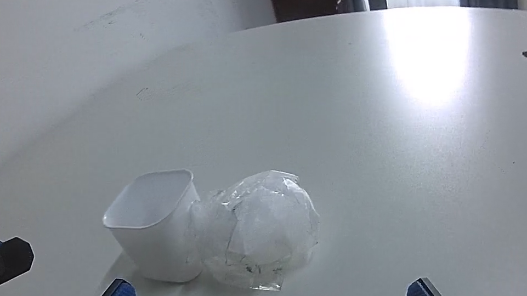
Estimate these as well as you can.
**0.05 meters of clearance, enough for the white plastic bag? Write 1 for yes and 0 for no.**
0

